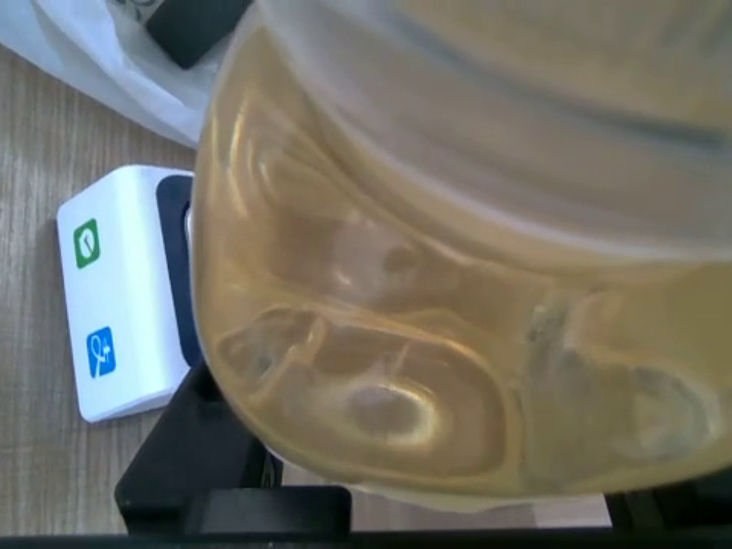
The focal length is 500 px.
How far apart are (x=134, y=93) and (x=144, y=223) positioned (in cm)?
8.8

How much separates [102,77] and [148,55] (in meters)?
0.082

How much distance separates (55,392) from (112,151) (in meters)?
0.122

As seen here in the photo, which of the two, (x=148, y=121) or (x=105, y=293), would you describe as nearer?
(x=105, y=293)

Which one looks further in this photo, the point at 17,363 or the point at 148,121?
the point at 148,121

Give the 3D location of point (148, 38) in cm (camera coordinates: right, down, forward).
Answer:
(-14.0, -15.2, 32.1)

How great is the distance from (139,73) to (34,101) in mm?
48

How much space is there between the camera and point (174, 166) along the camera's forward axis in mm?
277

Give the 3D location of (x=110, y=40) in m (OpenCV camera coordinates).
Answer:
(-0.120, -0.111, 0.235)

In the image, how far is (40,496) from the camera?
0.592 feet

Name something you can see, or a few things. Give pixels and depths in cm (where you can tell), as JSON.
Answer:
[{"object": "bottle", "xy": [505, 305]}, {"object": "scanner", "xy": [122, 319], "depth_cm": 18.6}]

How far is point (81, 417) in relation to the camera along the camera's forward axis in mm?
200

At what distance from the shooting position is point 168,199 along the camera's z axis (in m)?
0.211

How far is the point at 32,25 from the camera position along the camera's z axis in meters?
0.232

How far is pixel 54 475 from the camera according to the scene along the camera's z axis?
186 millimetres

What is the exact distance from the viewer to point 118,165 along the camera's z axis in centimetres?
25.2

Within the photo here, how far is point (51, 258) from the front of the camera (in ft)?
0.692
